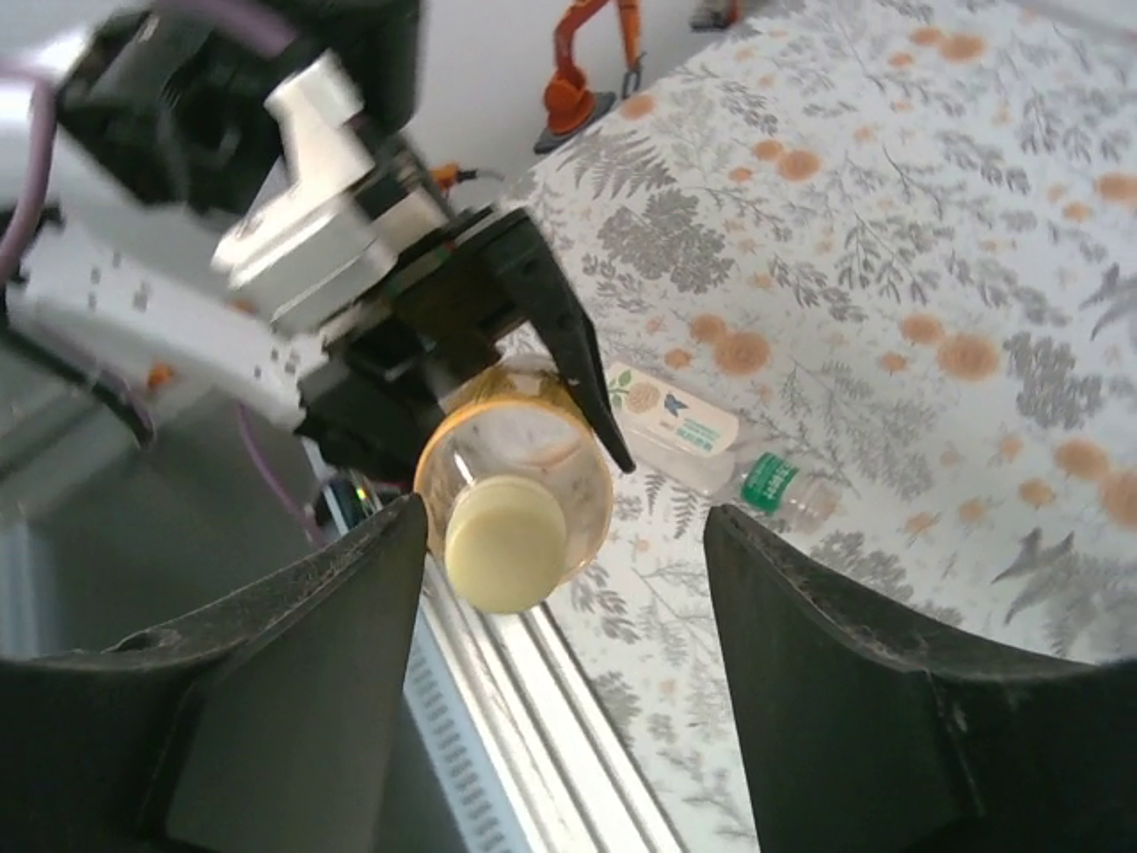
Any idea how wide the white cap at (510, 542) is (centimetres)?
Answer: 3.0 centimeters
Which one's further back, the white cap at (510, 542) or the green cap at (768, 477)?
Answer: The green cap
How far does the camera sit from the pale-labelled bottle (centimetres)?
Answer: 51.9 centimeters
